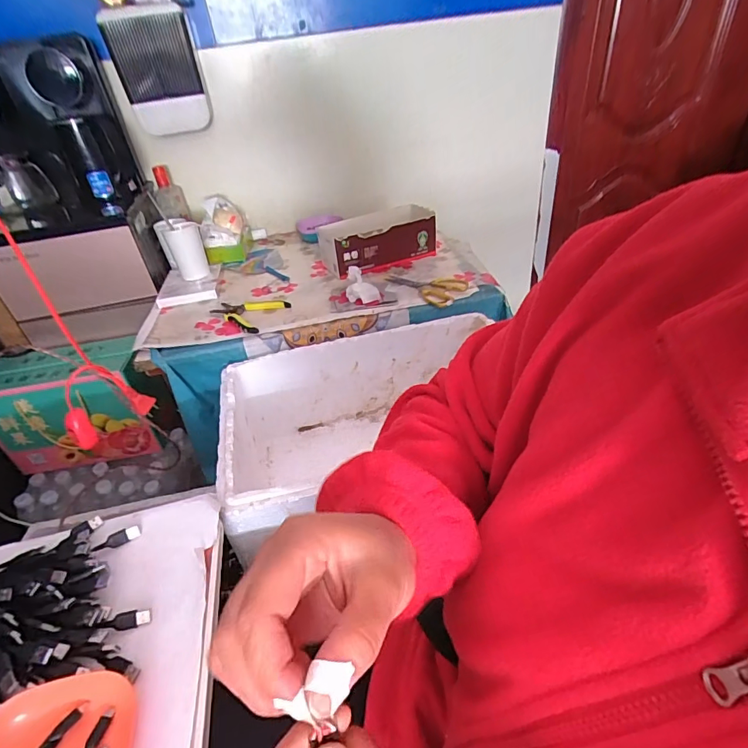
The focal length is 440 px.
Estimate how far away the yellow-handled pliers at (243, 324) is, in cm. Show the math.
Opposite edges: (210, 312), (291, 307)
Actual size across the line of sight ≈ 16.8 cm
Size in the image = √((291 - 210)² + (312 - 307)²) = 81 px
Depth = focal length × actual size / size in the image = 440 × 16.8 / 81 = 91.3 cm
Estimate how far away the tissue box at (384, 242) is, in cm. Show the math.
Opposite edges: (320, 254), (435, 223)
Actual size across the line of sight ≈ 28.1 cm
Size in the image = √((435 - 320)² + (254 - 223)²) = 119 px
Depth = focal length × actual size / size in the image = 440 × 28.1 / 119 = 103.9 cm
